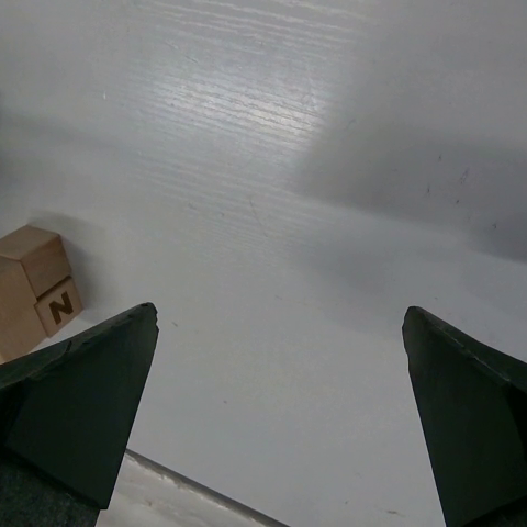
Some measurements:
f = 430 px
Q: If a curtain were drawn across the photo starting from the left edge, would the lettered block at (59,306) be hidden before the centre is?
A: yes
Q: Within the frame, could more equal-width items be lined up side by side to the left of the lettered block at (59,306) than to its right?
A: no
